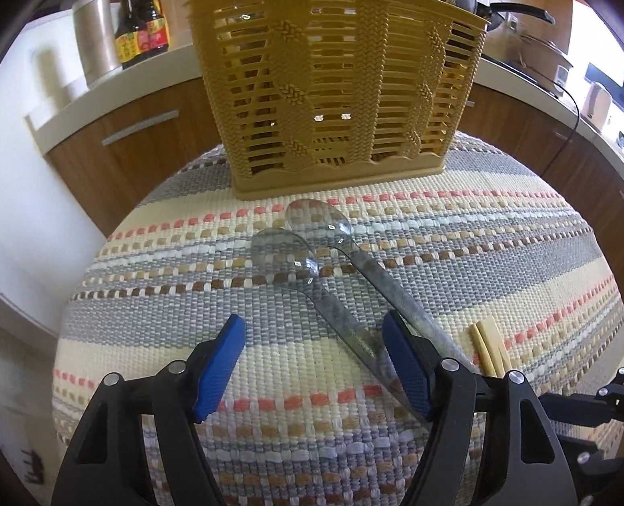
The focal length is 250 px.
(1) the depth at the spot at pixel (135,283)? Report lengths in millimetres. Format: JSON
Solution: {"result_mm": 140}
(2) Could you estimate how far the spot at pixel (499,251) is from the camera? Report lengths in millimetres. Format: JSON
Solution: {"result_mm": 143}
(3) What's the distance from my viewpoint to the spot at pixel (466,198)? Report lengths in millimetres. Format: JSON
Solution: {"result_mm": 173}
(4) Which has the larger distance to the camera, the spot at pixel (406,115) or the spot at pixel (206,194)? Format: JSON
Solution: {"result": "spot at pixel (206,194)"}
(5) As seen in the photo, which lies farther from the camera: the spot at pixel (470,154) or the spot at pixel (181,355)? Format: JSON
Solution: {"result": "spot at pixel (470,154)"}
